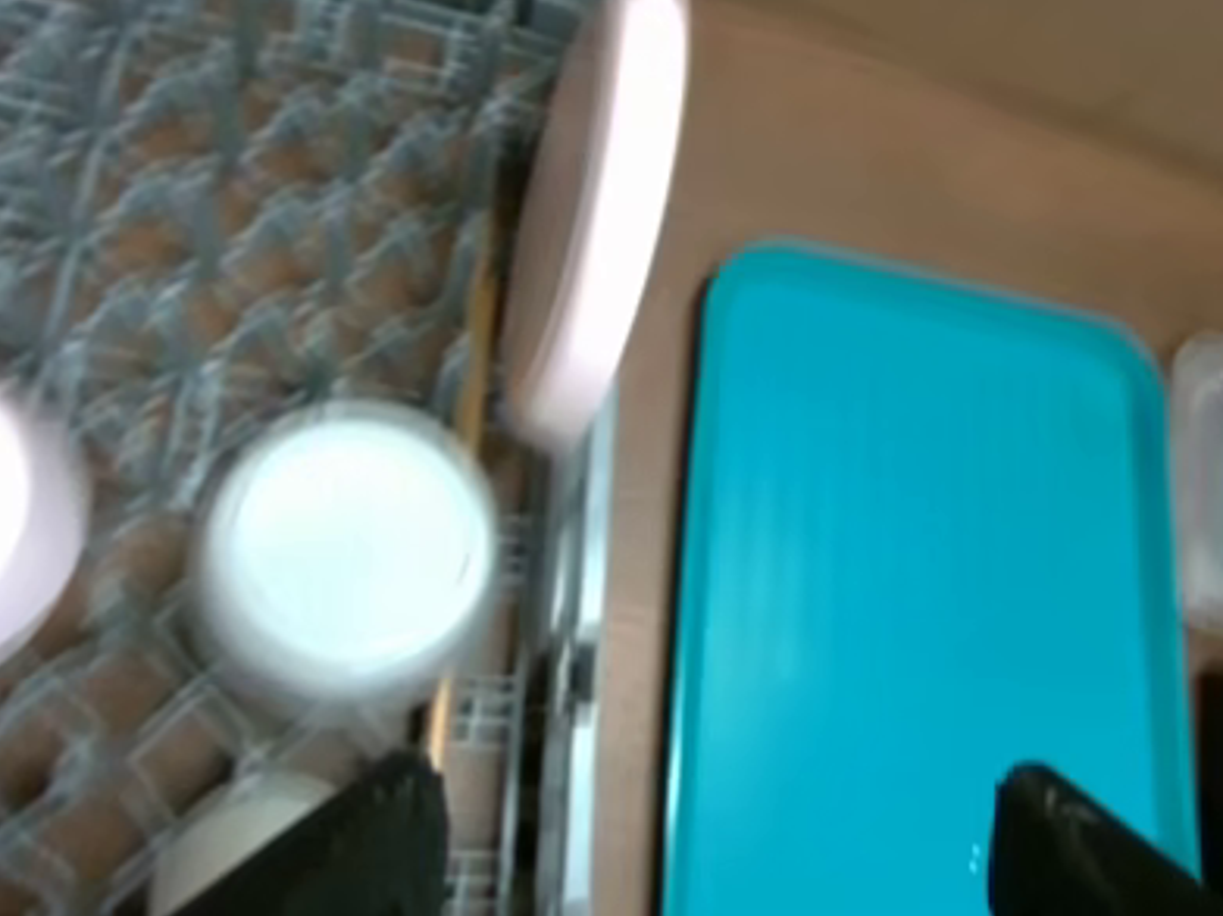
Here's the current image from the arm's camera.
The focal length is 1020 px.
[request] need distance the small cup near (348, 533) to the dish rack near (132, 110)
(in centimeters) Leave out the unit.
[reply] 24.3
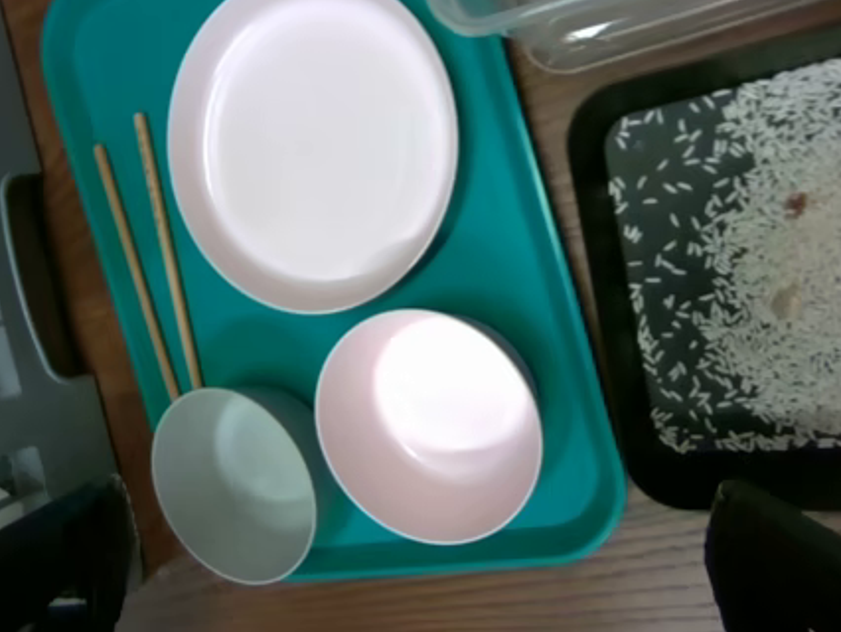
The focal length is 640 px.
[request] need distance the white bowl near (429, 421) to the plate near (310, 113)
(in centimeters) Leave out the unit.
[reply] 18.5
